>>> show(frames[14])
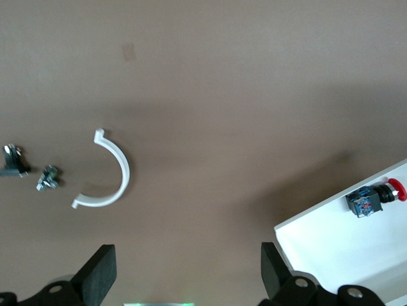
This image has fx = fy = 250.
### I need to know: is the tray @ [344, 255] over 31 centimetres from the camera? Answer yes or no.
yes

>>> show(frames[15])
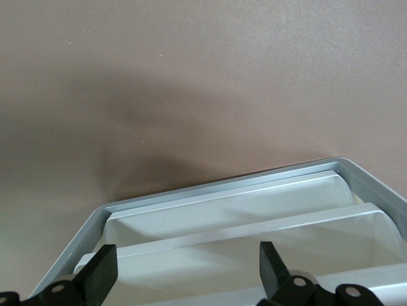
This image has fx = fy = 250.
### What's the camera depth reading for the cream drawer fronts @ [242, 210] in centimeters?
25.1

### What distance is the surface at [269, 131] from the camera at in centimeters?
25.2

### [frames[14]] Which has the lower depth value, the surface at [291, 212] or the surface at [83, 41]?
surface at [83, 41]

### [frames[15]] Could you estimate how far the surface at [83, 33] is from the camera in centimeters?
22.3

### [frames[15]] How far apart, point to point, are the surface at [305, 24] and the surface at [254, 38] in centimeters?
4.5

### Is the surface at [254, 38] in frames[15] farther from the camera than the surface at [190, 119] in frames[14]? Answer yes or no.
no

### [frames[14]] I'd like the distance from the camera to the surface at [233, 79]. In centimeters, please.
48.2

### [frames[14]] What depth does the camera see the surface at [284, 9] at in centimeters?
44.3

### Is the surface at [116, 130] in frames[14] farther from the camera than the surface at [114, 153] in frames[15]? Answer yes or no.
yes

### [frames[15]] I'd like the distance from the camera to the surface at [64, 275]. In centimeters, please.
19.1

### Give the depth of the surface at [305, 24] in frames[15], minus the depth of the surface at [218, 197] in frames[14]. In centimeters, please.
-35.3

